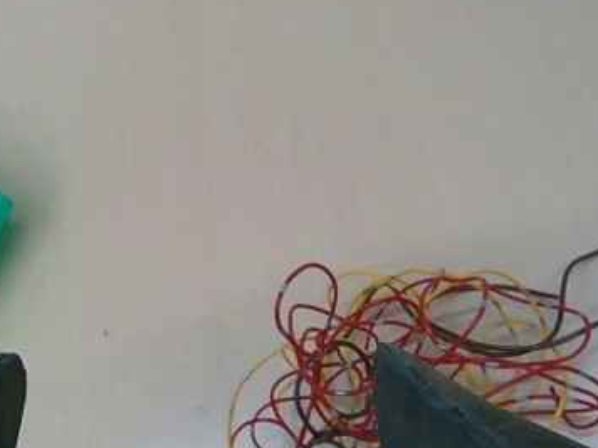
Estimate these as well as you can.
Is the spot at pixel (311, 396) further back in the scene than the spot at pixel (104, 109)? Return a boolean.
false
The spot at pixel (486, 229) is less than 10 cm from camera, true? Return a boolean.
false
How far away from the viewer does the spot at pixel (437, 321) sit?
Depth: 26.6 cm.
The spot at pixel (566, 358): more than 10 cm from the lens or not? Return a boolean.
true
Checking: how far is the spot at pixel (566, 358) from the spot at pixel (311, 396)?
Somewhere around 9.6 cm.
